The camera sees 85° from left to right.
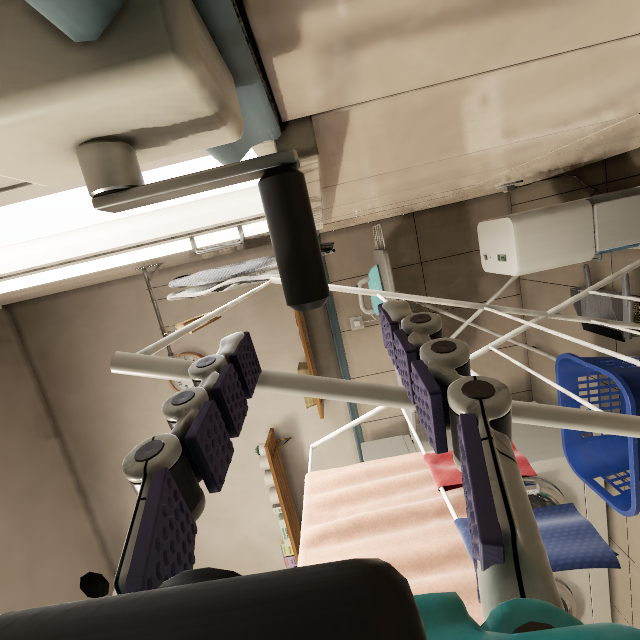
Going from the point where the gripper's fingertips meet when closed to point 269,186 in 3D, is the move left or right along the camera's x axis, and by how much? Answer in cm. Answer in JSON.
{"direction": "left", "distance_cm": 2.1}

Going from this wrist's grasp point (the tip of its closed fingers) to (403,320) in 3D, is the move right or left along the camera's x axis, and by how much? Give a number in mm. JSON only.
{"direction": "right", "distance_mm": 33}

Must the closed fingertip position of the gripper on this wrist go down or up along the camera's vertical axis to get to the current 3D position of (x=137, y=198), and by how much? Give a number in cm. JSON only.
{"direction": "up", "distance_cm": 7.0}

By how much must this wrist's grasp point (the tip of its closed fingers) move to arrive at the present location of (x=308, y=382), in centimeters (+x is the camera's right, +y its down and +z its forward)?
(-0.6, 2.1, 5.7)

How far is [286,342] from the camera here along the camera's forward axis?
2.290 meters

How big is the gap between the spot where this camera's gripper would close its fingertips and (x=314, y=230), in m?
0.058

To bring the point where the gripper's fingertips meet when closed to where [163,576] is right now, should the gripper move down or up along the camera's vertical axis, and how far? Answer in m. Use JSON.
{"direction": "down", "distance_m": 0.034}

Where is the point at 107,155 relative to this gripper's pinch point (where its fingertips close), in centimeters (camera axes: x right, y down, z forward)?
(-9.0, -8.6, 0.0)

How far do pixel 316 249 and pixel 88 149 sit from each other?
105mm

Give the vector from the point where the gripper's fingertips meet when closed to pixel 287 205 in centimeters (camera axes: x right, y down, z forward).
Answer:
(-1.3, -6.5, 0.3)

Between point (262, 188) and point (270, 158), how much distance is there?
13mm

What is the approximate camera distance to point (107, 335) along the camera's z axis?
7.541ft

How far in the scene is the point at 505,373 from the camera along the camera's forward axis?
90.78 inches

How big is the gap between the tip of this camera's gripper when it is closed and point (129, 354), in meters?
0.127

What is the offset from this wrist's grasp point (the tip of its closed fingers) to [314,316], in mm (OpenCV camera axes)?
(-35, -38, 2105)

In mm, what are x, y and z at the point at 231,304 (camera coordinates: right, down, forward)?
(-115, -20, 454)

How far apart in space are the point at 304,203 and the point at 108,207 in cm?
8.9

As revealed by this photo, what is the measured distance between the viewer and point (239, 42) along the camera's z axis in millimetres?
154

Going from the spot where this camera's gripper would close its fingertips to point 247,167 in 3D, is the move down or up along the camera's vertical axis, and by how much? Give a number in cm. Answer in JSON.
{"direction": "up", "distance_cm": 8.2}

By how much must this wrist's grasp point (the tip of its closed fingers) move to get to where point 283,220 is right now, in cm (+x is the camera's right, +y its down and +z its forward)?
(-1.5, -5.9, 0.5)
